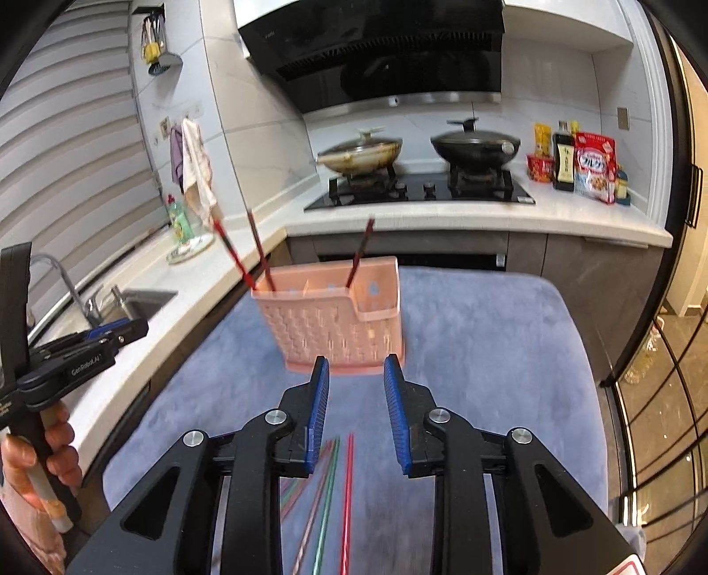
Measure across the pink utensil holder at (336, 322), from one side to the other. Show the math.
Physical size ~ 15.9 cm
Edge pixels: (323, 263), (333, 372)
Size in the image = sqrt((333 - 323)**2 + (372 - 263)**2) = 109 px
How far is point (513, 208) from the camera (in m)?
0.648
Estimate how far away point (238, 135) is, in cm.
76.1
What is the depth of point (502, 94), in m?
0.803
